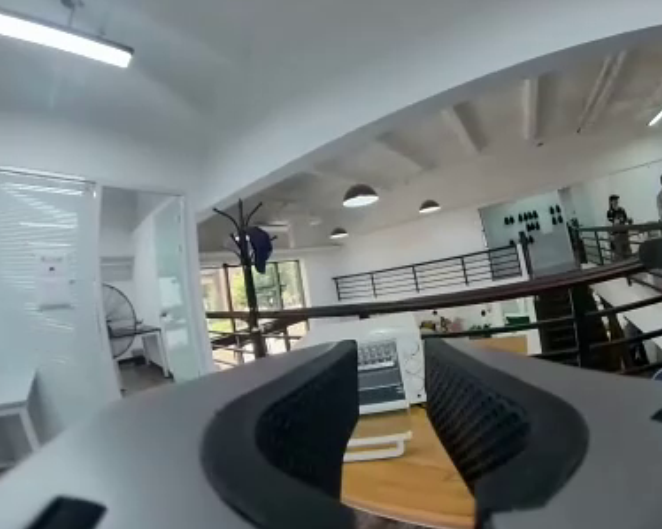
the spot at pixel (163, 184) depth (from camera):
268 centimetres
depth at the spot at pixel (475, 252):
595 centimetres
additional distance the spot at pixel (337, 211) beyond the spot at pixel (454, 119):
376 centimetres
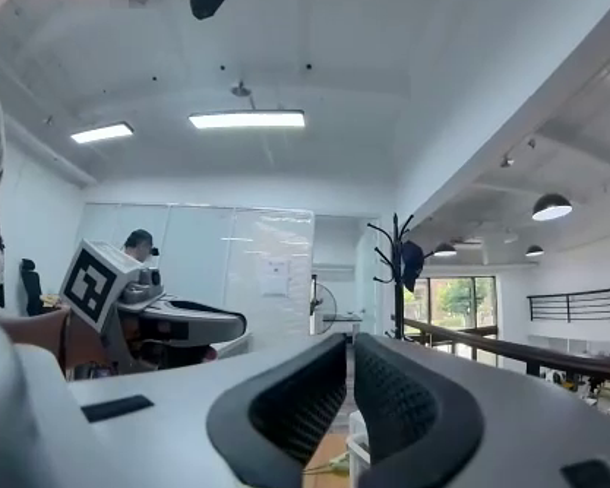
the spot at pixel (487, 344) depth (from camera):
96 centimetres
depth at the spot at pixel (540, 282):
405 centimetres
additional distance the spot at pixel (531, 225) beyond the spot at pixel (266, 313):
125 centimetres
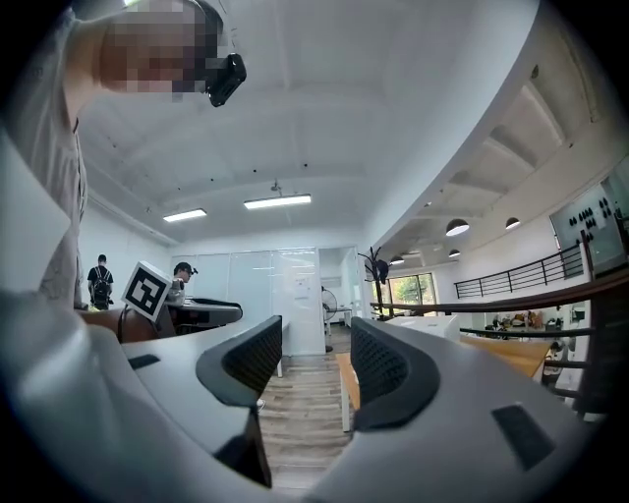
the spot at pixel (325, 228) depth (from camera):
353 centimetres
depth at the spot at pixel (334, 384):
153 centimetres
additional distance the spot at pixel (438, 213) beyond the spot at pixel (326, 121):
214 centimetres
